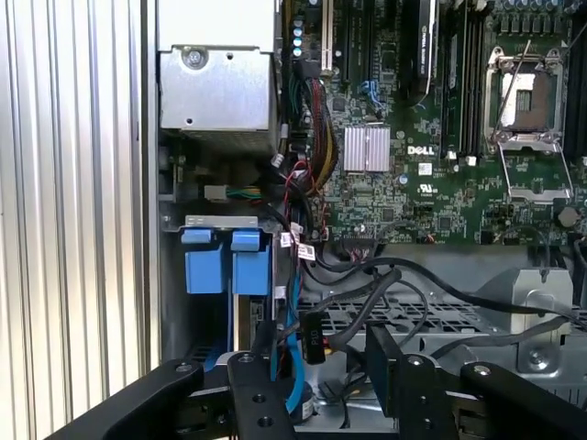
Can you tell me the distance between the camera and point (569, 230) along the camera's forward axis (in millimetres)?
364

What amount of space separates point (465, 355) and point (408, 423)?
186 mm

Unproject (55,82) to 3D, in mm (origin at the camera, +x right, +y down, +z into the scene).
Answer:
(-237, -142, 359)

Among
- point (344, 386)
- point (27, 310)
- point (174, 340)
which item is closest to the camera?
point (174, 340)

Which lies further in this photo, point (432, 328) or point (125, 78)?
point (125, 78)

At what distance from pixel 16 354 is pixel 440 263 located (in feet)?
1.48

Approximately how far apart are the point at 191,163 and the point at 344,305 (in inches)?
8.04

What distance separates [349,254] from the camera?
1.170 feet

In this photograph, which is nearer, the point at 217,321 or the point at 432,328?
the point at 432,328

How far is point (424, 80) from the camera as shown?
0.28 m

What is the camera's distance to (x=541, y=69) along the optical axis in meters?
0.35

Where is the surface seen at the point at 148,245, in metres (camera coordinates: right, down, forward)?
(-0.084, 0.012, 0.210)

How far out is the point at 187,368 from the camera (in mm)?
103

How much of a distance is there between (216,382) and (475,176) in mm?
340

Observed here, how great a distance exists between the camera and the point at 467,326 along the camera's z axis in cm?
30.4

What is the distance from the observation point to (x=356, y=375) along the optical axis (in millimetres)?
285

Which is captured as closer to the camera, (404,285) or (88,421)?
(88,421)

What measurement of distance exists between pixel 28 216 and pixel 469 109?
0.45 meters

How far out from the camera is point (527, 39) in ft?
1.15

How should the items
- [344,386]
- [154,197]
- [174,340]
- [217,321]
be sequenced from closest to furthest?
[154,197] → [174,340] → [344,386] → [217,321]

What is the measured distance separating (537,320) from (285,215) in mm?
215

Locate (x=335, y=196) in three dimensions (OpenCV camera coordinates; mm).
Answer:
(42, -28, 358)

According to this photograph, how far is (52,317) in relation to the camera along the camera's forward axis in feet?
1.22
